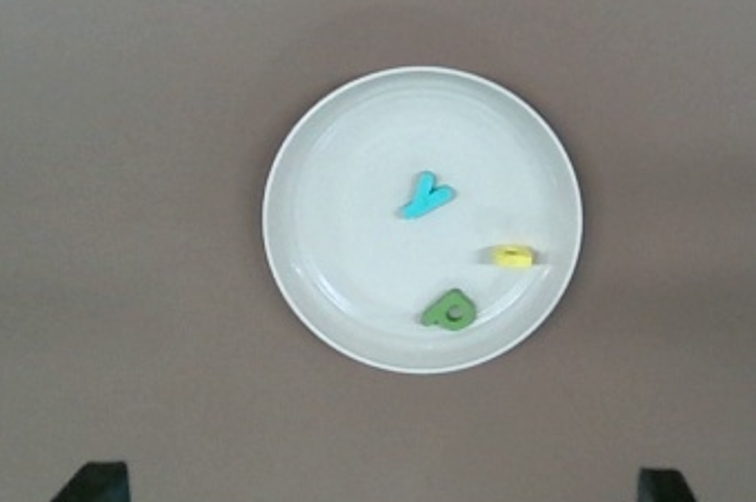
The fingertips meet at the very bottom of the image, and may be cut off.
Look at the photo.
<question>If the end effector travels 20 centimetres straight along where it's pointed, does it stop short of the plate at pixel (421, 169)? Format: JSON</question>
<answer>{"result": true}</answer>
